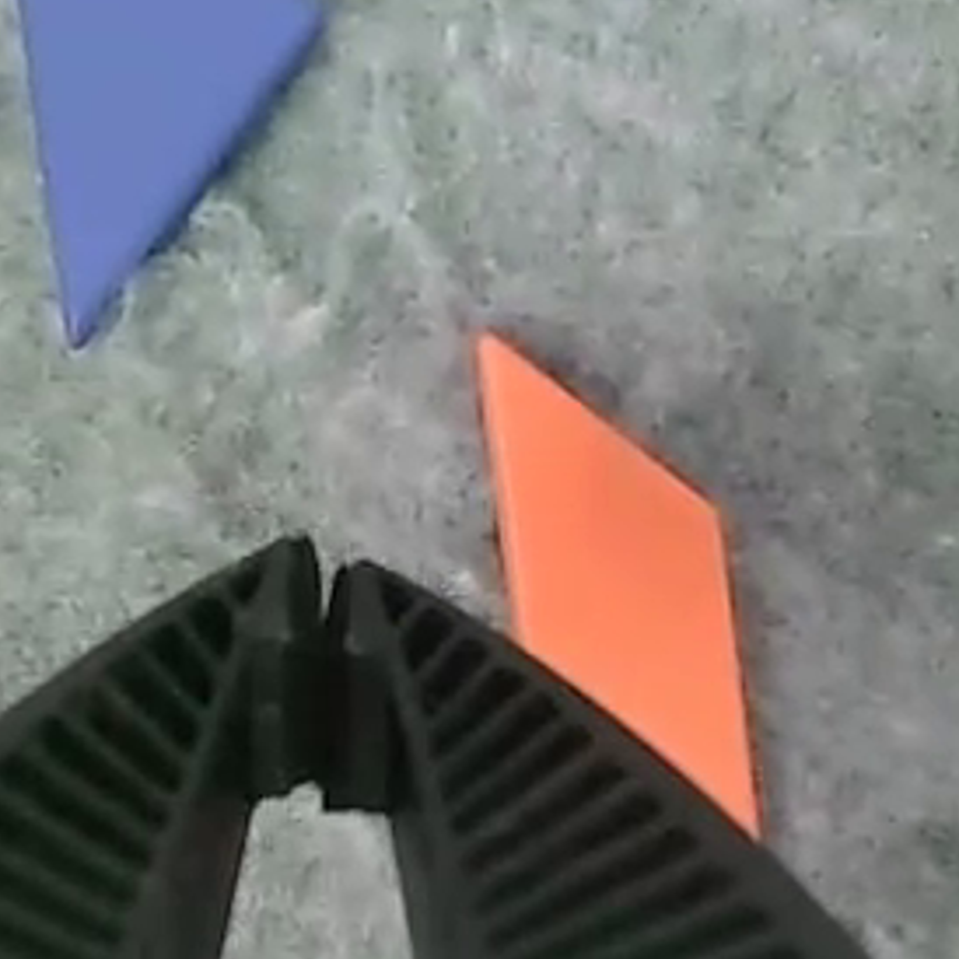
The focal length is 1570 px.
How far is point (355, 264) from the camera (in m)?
0.186
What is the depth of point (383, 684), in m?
0.117
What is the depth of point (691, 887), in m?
0.092
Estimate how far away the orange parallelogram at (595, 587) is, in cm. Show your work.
Real span ≈ 2.6 cm
Edge pixels: (510, 600), (728, 568)
Apparent span = √((728 - 510)² + (600 - 568)²) = 220 px
Depth = focal length · real span / apparent span = 1570 · 2.6 / 220 = 18.6 cm
